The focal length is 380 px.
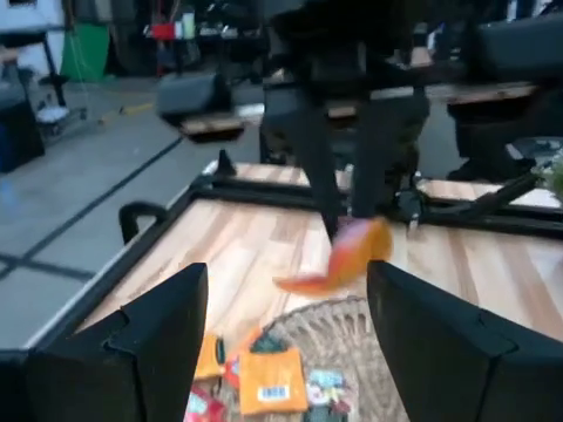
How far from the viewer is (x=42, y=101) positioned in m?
3.916

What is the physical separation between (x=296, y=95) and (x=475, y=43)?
0.077 meters

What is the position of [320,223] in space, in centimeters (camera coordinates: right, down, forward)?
(6.9, 2.2, 68.5)

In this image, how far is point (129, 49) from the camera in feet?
15.082

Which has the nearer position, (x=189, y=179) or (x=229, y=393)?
(x=229, y=393)

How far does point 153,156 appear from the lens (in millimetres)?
3191

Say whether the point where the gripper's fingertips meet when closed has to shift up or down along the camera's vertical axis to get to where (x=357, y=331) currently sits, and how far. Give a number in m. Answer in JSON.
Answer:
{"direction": "down", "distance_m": 0.125}

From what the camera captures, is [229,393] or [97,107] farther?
[97,107]

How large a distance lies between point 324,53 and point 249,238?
19.26 inches

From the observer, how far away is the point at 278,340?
0.444 meters

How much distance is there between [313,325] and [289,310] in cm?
4.4

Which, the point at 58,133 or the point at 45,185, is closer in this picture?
the point at 45,185

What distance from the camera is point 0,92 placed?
312.7cm

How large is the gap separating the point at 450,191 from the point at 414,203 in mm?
145

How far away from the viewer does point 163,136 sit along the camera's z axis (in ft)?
12.002

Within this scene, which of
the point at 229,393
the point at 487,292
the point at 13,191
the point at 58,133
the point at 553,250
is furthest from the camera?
the point at 58,133

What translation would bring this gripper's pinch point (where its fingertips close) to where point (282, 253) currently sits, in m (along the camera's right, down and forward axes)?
(-0.003, 0.048, 0.497)

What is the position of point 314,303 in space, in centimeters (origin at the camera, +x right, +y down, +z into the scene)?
(4.3, 12.2, 50.8)

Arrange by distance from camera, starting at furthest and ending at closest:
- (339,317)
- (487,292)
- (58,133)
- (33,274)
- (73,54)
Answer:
1. (73,54)
2. (58,133)
3. (33,274)
4. (487,292)
5. (339,317)

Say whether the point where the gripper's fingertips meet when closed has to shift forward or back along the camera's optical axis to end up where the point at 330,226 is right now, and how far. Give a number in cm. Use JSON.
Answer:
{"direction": "forward", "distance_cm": 6.8}

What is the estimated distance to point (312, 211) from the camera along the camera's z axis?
72.0 cm

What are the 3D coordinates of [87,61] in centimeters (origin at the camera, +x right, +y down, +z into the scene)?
(-232.7, -179.3, 438.7)

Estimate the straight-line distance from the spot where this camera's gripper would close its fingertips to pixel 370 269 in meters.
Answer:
0.022

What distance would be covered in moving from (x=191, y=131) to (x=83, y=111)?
467.3cm

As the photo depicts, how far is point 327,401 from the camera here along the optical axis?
0.373 meters

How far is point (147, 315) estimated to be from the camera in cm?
7.1

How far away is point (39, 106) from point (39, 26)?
2.585ft
